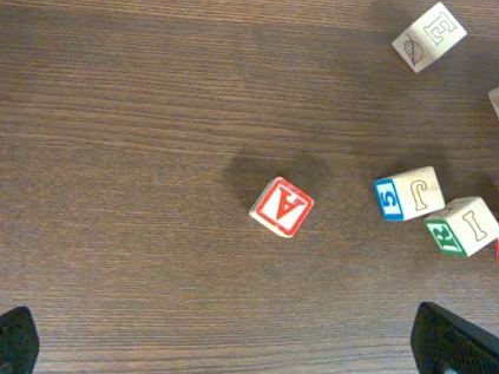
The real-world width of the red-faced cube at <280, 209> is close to 32 mm.
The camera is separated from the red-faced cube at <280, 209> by 251 mm.
